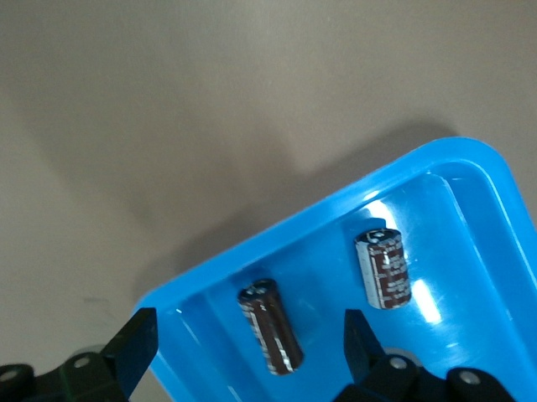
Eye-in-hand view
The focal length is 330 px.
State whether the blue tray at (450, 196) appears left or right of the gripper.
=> Right
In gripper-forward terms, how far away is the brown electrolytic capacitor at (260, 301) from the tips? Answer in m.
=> 0.048 m
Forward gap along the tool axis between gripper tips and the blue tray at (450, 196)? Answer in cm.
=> 5.9 cm
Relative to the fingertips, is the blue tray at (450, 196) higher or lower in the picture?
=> Higher
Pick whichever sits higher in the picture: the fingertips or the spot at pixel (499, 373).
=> The fingertips
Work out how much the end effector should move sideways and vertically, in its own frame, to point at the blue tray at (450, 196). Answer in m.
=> 0.130 m to the right, 0.063 m up
